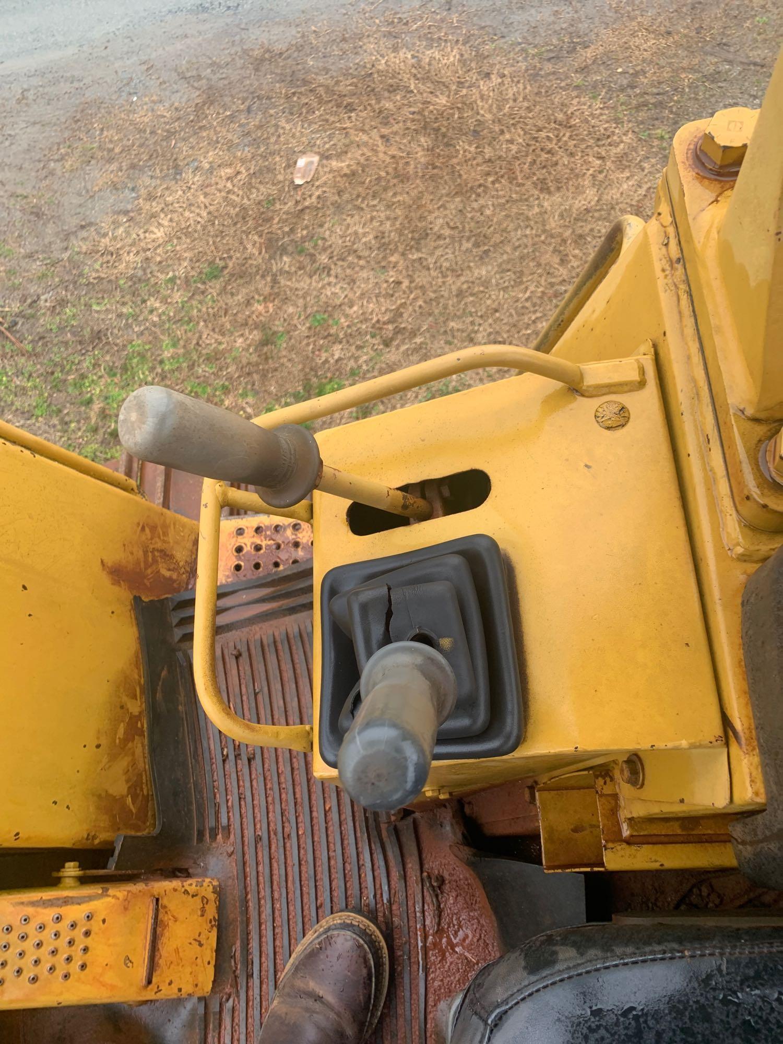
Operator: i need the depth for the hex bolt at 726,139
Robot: about 703 millimetres
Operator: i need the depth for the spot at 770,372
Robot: about 630 millimetres
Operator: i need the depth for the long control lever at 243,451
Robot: about 620 millimetres
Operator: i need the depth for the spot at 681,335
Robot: about 741 millimetres
